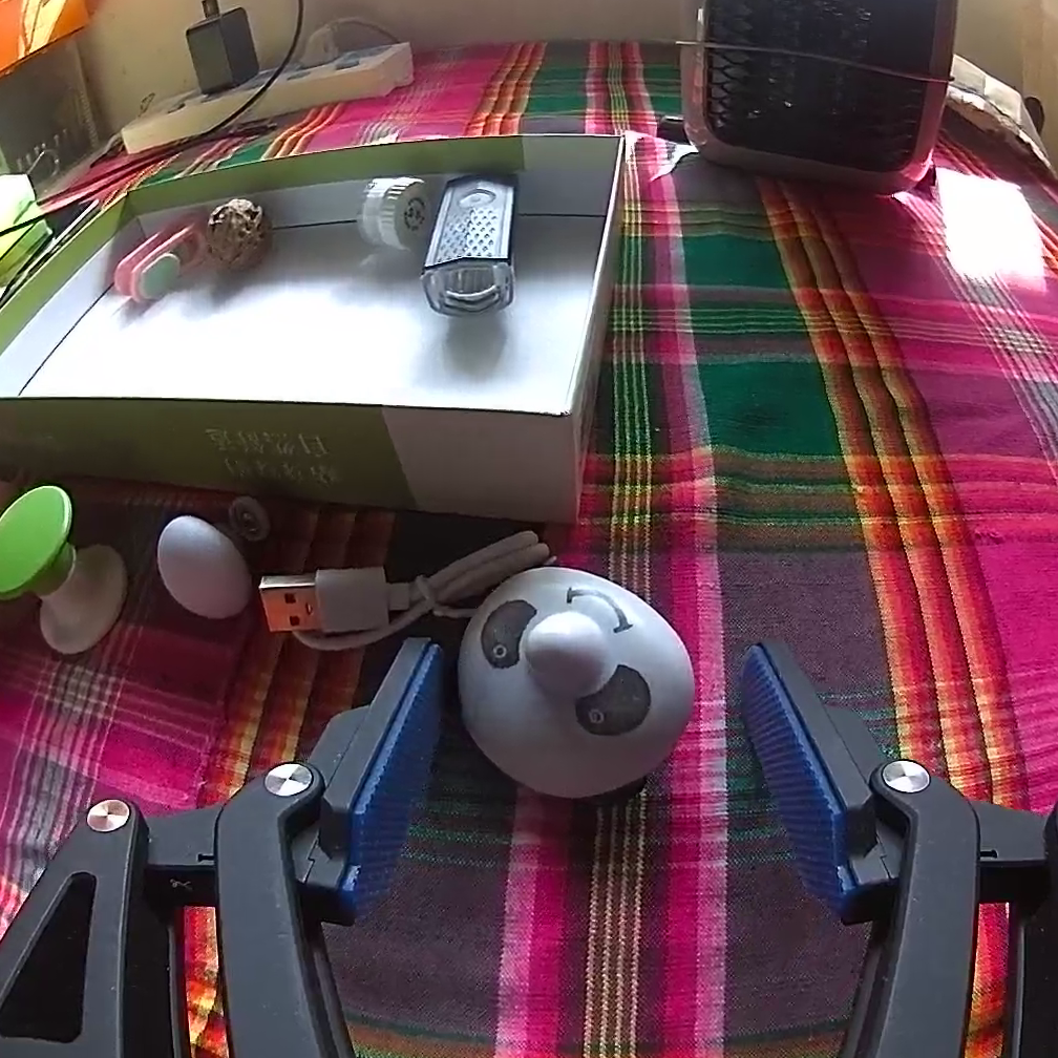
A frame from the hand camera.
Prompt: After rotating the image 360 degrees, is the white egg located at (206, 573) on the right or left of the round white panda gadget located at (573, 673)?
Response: left

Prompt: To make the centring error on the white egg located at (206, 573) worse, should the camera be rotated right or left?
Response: right

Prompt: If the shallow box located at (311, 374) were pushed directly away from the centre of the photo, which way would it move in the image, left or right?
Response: left

